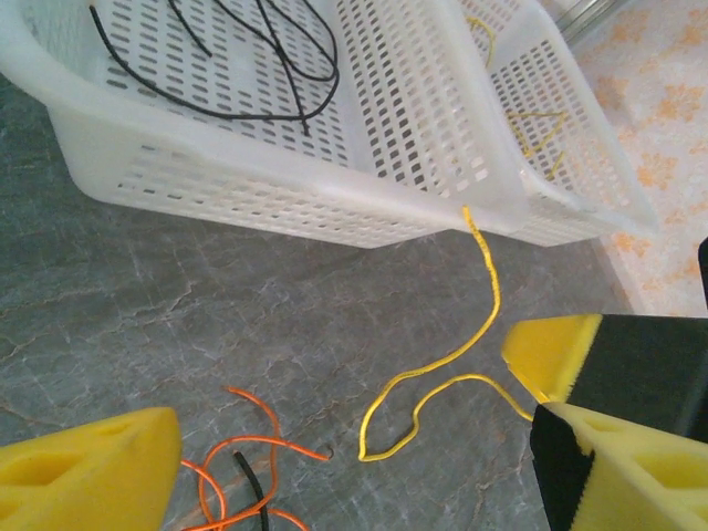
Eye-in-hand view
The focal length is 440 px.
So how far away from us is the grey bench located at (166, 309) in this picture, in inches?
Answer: 8.4
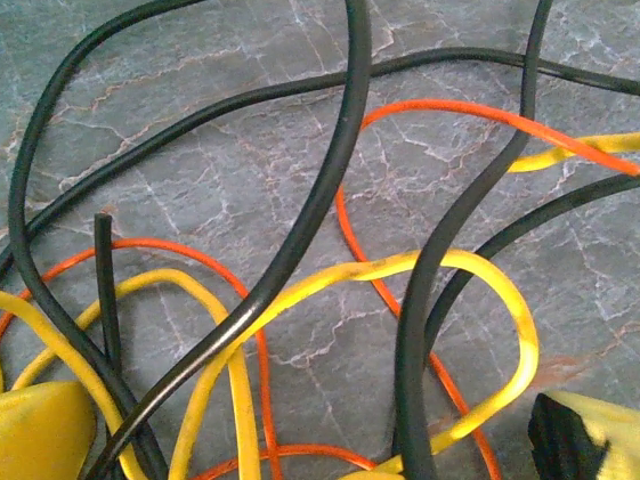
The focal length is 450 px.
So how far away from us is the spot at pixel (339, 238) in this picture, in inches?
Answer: 4.2
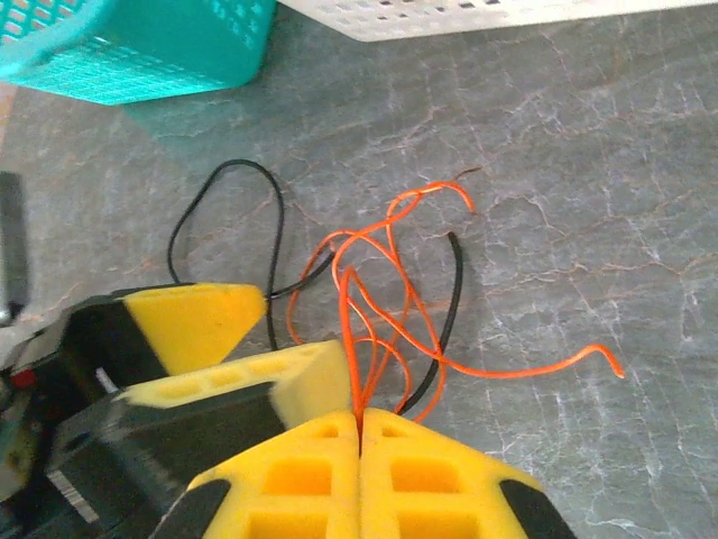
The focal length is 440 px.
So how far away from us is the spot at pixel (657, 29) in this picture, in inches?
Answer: 6.8
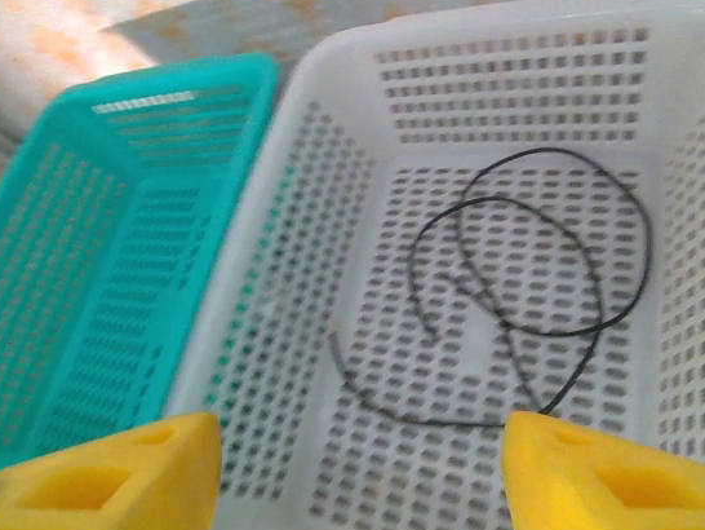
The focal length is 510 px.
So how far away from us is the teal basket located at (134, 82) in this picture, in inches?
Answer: 16.2
